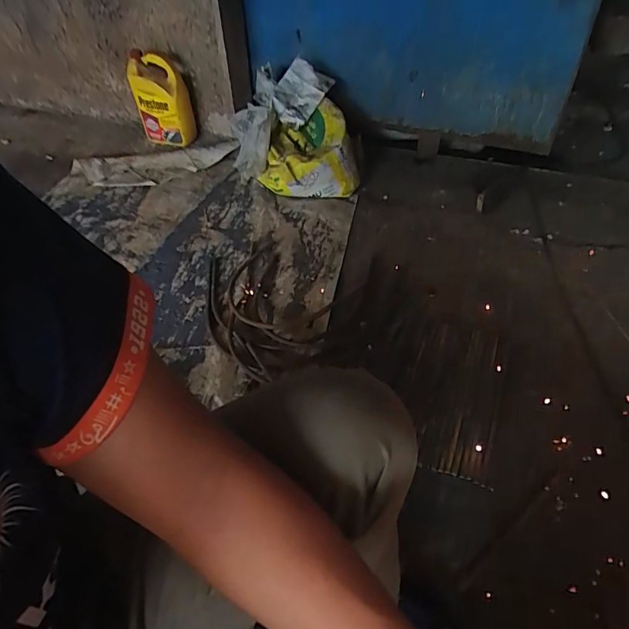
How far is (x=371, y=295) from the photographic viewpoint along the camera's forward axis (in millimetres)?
1095

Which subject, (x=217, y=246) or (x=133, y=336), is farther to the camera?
(x=217, y=246)

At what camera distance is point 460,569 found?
0.712 meters

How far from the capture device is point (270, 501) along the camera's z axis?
28.8cm

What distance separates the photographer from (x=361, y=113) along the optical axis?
4.882 feet

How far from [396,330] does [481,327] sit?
0.613 ft

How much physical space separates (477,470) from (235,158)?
1.356 metres

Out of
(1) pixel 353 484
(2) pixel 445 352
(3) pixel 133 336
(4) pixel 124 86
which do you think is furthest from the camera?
(4) pixel 124 86

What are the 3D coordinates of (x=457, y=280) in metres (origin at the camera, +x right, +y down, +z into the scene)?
(0.345, -0.081, 1.106)

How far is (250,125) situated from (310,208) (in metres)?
0.452

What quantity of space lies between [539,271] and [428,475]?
571 millimetres

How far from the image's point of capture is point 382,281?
3.647ft

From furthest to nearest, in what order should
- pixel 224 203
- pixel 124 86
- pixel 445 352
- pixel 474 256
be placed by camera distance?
1. pixel 124 86
2. pixel 224 203
3. pixel 474 256
4. pixel 445 352

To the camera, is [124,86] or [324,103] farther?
[124,86]

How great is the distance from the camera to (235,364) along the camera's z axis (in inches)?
39.90

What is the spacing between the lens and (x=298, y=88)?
1.532m

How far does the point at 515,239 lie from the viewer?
3.844 ft

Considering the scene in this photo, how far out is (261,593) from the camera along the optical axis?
27.9 centimetres

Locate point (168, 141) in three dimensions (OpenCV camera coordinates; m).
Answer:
(-0.561, -0.662, 1.762)

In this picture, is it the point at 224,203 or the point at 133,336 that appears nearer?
the point at 133,336

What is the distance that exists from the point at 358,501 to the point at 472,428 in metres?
0.561

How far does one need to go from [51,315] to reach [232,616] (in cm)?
29.1

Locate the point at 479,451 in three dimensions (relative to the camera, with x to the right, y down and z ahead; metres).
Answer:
(0.290, 0.241, 0.810)
